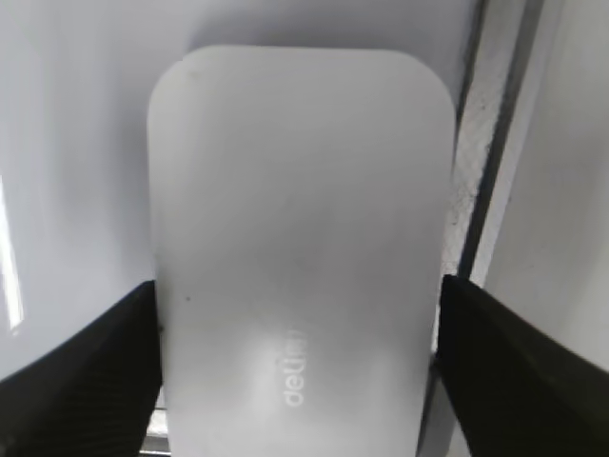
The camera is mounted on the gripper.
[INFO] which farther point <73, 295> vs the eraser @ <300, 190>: Point <73, 295>
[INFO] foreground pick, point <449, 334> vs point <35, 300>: Point <449, 334>
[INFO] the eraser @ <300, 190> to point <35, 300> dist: 11 cm
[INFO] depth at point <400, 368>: 11 cm
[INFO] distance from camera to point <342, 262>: 10 cm
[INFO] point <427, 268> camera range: 10 cm
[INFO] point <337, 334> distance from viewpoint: 11 cm
